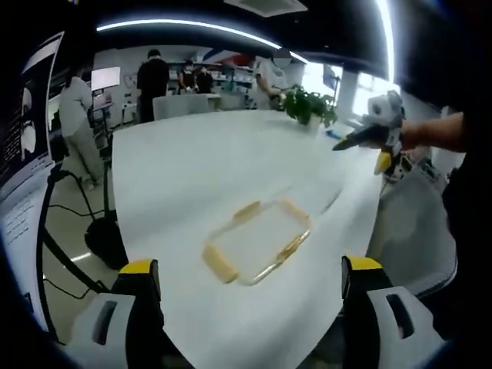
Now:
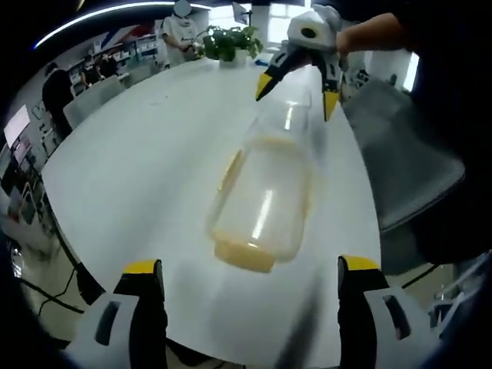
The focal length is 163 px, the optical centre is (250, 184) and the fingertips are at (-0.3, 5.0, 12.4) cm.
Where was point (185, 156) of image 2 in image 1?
[225, 188]
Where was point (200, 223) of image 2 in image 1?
[205, 234]
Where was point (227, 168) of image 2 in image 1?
[241, 208]
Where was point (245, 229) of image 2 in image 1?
[230, 252]
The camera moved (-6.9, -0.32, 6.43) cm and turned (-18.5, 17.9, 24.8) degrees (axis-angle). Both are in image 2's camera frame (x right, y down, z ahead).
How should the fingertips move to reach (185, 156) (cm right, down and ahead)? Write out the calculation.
In image 1: (225, 188)
Lens distortion: too large to triangulate
Depth ≈ 26.1 cm
Right of the camera ≈ -11.2 cm
Down from the camera ≈ -4.8 cm
Offset = (right, down, depth) − fingertips = (-11.2, -4.8, 26.1) − (-0.3, 5.0, 12.4) = (-10.9, -9.8, 13.7) cm
Would the fingertips close on that exact spot? no
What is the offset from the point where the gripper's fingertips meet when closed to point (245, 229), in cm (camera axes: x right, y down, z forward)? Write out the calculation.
In image 1: (230, 252)
Lens distortion: small
With the camera's turn undone = (230, 252) rotated by (18.5, -17.9, -24.8) degrees = (200, 212)
Shift in x = 200 − 245 = -45 px
Pixels from centre = 200 − 250 = -50 px
Depth = (focal length × move right − pixels from centre × move ahead) / shift = (163 × (-6.9) − (-50) × 6.43) / (-45) = (-1124.7 − (-321.5)) / (-45) = -803.2 / (-45) = 17.8 cm
Right of the camera = (x − centre x) × depth / focal length = (245 − 250) × 17.8 / 163 = -0.5 cm
Down from the camera = (y − centre y) × depth / focal length = (229 − 184) × 17.8 / 163 = 4.9 cm
Offset = (right, down, depth) − fingertips = (-0.5, 4.9, 17.8) − (-0.3, 5.0, 12.4) = (-0.2, -0.1, 5.4) cm
Would the fingertips close on that exact spot? no
